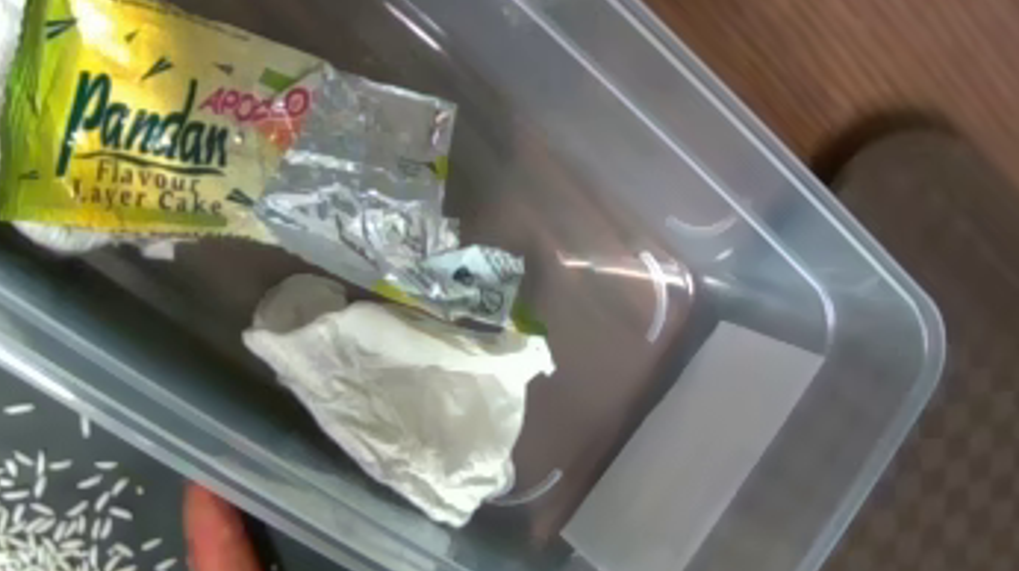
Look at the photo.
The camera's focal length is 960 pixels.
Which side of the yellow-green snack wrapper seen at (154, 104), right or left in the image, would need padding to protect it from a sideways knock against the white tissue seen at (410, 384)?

right

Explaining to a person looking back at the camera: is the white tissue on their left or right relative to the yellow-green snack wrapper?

left

